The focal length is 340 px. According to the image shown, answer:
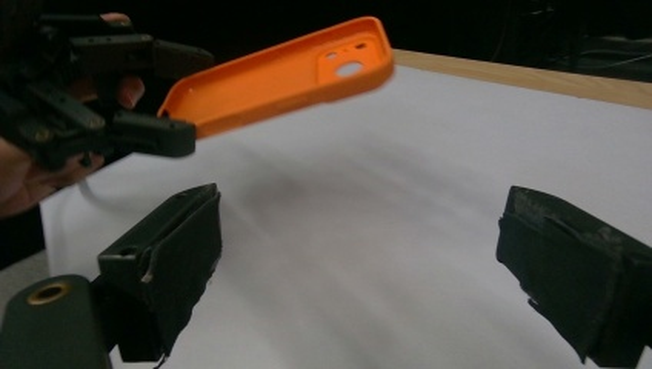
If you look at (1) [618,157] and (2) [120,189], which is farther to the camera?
(2) [120,189]

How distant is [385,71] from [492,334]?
0.160 meters

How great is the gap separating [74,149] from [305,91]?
0.124 m

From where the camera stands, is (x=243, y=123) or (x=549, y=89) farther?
(x=549, y=89)

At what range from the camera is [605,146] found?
282mm

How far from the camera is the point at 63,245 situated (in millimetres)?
341

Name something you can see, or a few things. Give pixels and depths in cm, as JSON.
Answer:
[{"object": "case", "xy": [285, 73], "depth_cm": 22.9}]

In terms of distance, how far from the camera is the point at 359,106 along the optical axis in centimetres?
43.3

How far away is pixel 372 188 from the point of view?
11.99 inches

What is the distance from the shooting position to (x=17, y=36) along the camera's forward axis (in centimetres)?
19.2

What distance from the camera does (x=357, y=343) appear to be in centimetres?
20.1

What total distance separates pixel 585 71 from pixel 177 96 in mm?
1878

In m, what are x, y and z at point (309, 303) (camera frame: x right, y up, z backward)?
(-0.011, -0.082, -0.229)

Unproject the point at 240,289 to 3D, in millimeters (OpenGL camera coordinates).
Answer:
(-63, -80, -249)

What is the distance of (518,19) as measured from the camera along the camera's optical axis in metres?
1.347

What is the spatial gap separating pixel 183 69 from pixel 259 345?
20.0 centimetres

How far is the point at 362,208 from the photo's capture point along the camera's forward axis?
11.33 inches

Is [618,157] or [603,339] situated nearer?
[603,339]
